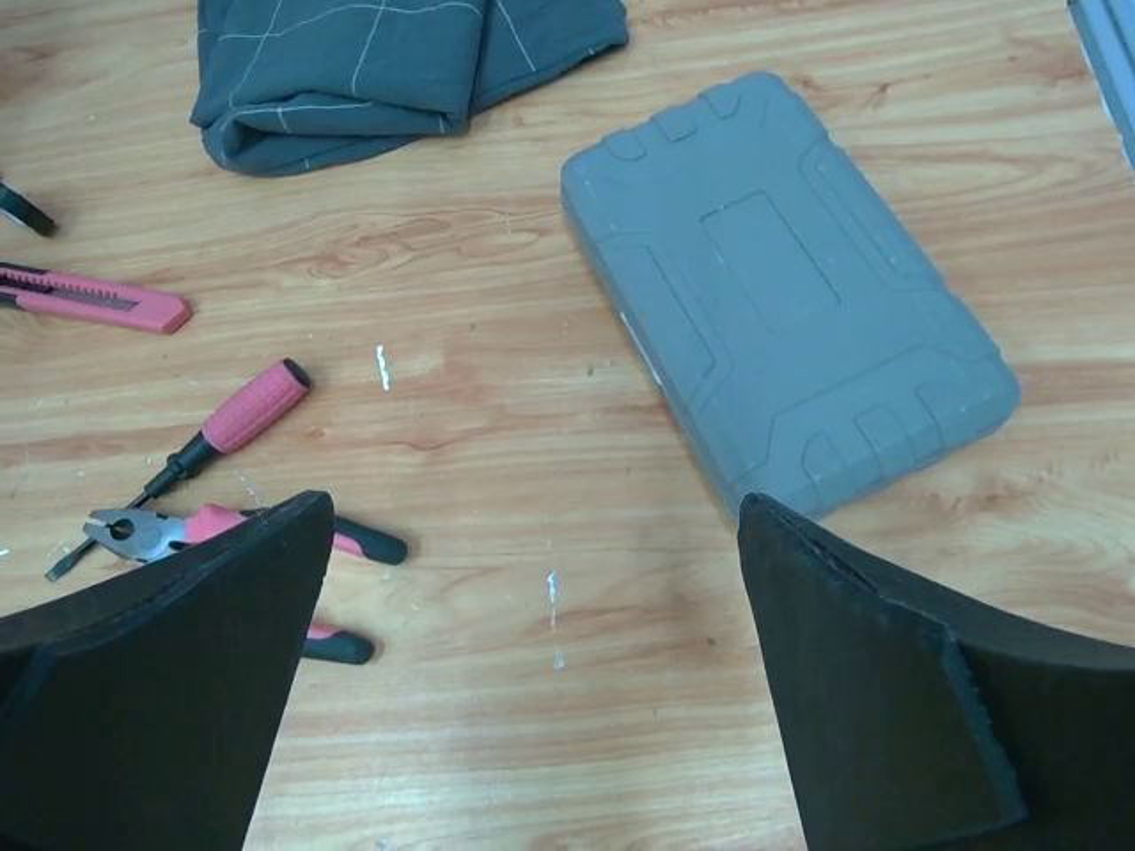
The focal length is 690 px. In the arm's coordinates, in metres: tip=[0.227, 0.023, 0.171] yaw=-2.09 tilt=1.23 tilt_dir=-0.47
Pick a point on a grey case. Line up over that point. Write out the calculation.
Grey case: pixel (821, 367)
Going straight down, the gripper lands at: (601, 596)
Gap right in the image ~ 0.094 m
Gap up in the image ~ 0.080 m
Image right, in the arm's axes = (cos(yaw), sin(yaw)) = (cos(-2.09), sin(-2.09)) = (-0.496, -0.868)
Image up, in the arm's axes = (-sin(yaw), cos(yaw)) = (0.868, -0.496)
Move = gap right * image right + gap up * image up = 0.094 * (-0.496, -0.868) + 0.080 * (0.868, -0.496) = (0.023, -0.121) m
New position = tip + move = (0.227, 0.023) + (0.023, -0.121) = (0.250, -0.098) m
Length of the move = sqrt(0.023**2 + (-0.121)**2) = 0.123 m
Lined up to begin with (within 0.02 m)? 0.123 >= 0.02, so no
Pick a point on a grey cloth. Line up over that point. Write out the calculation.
Grey cloth: pixel (313, 84)
Going straight down, the gripper lands at: (601, 596)
Gap right in the image ~ -0.151 m
Gap up in the image ~ 0.276 m
Image right, in the arm's axes = (cos(yaw), sin(yaw)) = (cos(-2.09), sin(-2.09)) = (-0.496, -0.868)
Image up, in the arm's axes = (-sin(yaw), cos(yaw)) = (0.868, -0.496)
Move = gap right * image right + gap up * image up = -0.151 * (-0.496, -0.868) + 0.276 * (0.868, -0.496) = (0.314, -0.006) m
New position = tip + move = (0.227, 0.023) + (0.314, -0.006) = (0.541, 0.017) m
Length of the move = sqrt(0.314**2 + (-0.006)**2) = 0.314 m
Lined up to begin with (within 0.02 m)? 0.314 >= 0.02, so no
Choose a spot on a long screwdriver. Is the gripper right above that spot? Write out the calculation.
Long screwdriver: pixel (281, 385)
Going straight down, the gripper lands at: (601, 596)
Gap right in the image ~ -0.153 m
Gap up in the image ~ 0.101 m
Image right, in the arm's axes = (cos(yaw), sin(yaw)) = (cos(-2.09), sin(-2.09)) = (-0.496, -0.868)
Image up, in the arm's axes = (-sin(yaw), cos(yaw)) = (0.868, -0.496)
Move = gap right * image right + gap up * image up = -0.153 * (-0.496, -0.868) + 0.101 * (0.868, -0.496) = (0.164, 0.083) m
New position = tip + move = (0.227, 0.023) + (0.164, 0.083) = (0.391, 0.106) m
Length of the move = sqrt(0.164**2 + 0.083**2) = 0.184 m
Lined up (within 0.02 m)? 0.184 >= 0.02, so no
